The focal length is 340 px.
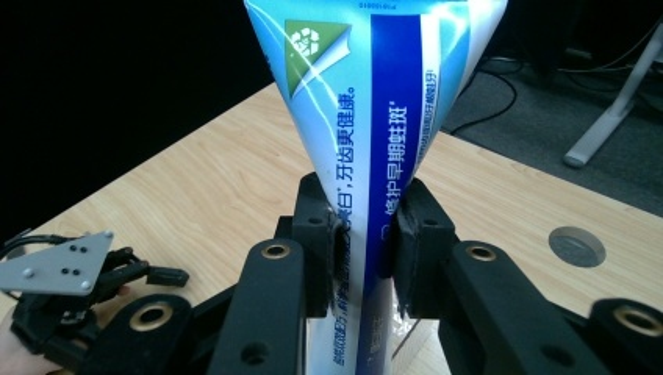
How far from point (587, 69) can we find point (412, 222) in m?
2.108

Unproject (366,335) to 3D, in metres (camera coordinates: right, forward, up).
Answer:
(0.010, 0.095, -0.041)

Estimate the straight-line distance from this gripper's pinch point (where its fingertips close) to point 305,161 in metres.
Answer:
0.386

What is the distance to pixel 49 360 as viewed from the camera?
0.867ft

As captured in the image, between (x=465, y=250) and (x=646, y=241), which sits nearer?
(x=465, y=250)

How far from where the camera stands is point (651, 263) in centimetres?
32.4

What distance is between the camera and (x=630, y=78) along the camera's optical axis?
1.263m

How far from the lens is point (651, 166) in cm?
122.0

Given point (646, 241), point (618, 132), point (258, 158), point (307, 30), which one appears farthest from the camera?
point (618, 132)

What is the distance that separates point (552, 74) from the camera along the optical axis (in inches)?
54.95

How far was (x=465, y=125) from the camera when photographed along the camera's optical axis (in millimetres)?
1502

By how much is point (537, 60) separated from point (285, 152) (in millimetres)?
1455

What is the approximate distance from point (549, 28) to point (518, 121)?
14.65 inches

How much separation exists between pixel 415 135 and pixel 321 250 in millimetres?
33

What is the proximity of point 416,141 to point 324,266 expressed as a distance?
0.035 metres

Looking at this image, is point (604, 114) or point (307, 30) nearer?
point (307, 30)

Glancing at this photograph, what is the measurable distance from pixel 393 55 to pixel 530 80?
195.5 centimetres

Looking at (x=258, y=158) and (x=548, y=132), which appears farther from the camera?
(x=548, y=132)

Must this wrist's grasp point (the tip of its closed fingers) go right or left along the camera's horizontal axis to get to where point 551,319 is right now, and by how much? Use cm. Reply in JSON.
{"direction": "right", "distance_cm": 2.7}

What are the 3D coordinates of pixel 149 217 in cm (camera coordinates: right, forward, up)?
(-24.5, 45.8, -4.0)

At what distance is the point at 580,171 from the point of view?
1.245 meters

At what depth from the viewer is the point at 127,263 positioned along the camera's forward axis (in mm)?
347

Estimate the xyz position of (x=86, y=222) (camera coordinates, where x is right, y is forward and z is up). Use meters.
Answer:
(-0.339, 0.469, -0.048)

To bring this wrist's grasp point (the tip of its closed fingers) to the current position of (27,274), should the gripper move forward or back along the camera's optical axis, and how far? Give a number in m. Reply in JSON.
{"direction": "forward", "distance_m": 0.123}

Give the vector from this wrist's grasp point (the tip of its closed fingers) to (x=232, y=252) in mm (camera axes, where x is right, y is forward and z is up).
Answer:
(-124, 287, -67)

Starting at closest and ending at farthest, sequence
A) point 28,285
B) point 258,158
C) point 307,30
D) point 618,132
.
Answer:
point 307,30 → point 28,285 → point 258,158 → point 618,132

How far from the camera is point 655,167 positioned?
121.4cm
